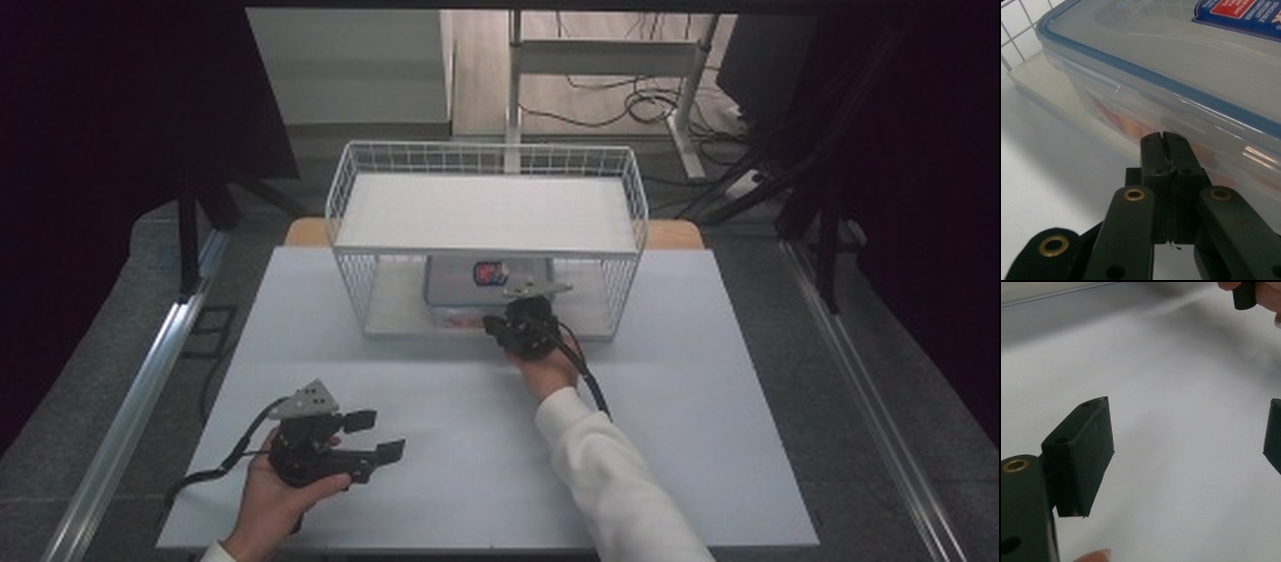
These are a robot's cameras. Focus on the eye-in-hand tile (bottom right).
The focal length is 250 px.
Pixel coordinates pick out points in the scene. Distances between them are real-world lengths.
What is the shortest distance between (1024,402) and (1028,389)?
0.038 ft

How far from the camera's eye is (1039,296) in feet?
0.819

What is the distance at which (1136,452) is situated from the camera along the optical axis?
0.187m

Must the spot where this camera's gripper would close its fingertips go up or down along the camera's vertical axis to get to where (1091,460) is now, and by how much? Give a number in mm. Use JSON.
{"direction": "down", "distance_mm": 18}

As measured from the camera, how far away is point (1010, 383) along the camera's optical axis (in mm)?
197

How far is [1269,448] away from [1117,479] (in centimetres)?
10.5

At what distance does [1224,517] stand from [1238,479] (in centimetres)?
3.4

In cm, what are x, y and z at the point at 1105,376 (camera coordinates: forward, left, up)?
(21.9, 2.9, 3.8)

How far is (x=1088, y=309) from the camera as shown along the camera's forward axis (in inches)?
10.27

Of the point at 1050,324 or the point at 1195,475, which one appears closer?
the point at 1195,475

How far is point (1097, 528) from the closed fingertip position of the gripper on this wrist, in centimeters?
9.5

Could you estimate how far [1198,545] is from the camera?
161 millimetres

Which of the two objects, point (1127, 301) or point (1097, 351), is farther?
point (1127, 301)

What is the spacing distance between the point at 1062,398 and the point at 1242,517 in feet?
0.527

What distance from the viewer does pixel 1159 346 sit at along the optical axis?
0.256 m

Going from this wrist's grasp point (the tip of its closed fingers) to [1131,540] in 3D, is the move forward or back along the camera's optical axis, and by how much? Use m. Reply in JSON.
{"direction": "forward", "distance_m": 0.049}

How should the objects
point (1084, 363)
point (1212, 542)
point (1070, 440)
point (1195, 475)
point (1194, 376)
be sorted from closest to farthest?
point (1070, 440) → point (1212, 542) → point (1195, 475) → point (1084, 363) → point (1194, 376)

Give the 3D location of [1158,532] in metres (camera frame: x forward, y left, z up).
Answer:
(0.160, -0.011, -0.070)

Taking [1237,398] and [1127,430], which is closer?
[1127,430]

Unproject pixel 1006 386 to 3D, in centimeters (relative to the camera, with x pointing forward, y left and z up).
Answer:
(19.4, 9.6, 2.6)

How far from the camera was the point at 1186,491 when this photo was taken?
17.9 centimetres

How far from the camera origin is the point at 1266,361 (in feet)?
0.944

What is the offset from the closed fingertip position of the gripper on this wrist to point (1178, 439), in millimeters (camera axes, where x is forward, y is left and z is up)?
(96, -13, -18)

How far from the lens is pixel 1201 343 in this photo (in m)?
0.277

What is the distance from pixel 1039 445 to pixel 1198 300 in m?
0.269

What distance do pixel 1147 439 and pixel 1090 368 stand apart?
3.10 inches

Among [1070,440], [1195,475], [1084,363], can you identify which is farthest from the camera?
[1084,363]
